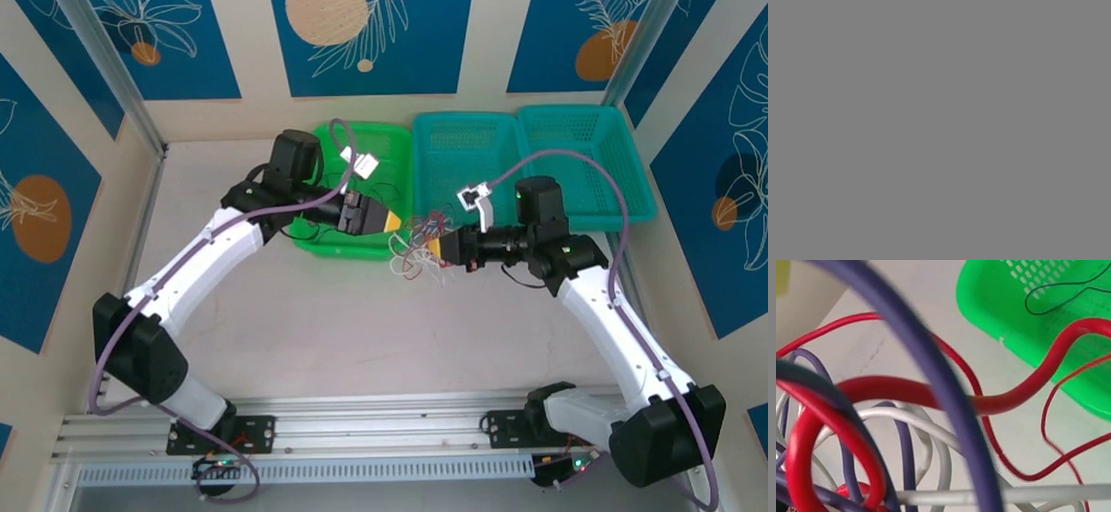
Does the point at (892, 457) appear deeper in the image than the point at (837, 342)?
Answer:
nope
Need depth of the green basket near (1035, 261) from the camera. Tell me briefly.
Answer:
Looks like 42.4 cm.
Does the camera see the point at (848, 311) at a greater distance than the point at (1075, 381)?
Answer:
yep
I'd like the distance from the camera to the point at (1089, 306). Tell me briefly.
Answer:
That's 41.5 cm.
